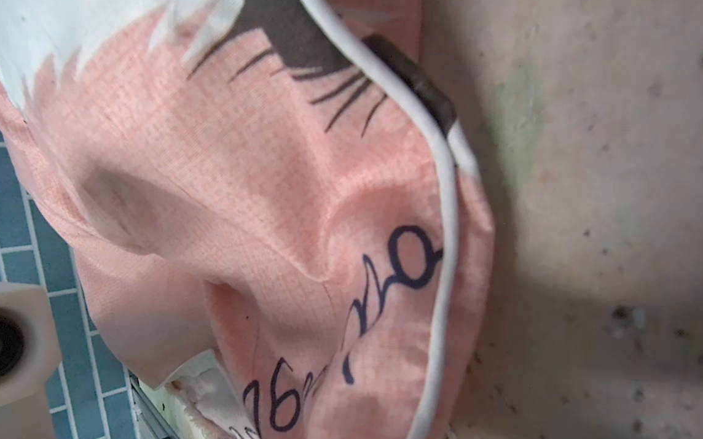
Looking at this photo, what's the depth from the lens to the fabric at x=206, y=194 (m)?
0.108

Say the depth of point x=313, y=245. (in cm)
11.0

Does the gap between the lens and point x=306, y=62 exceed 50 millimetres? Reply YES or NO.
YES

